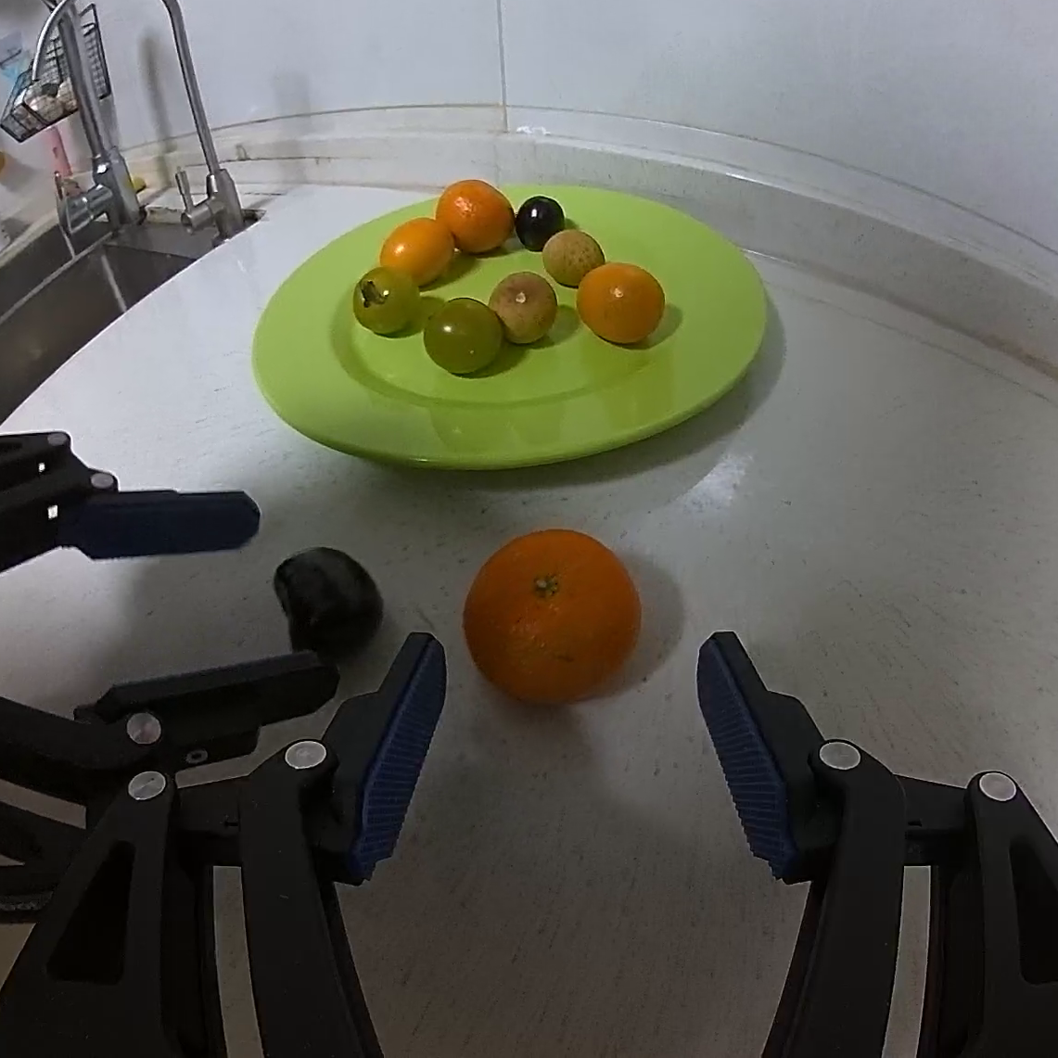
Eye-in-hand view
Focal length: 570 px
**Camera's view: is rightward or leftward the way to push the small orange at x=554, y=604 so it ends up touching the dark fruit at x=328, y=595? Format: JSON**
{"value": "leftward"}

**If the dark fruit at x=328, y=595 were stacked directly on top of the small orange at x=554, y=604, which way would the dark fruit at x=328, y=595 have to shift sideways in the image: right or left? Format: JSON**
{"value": "right"}

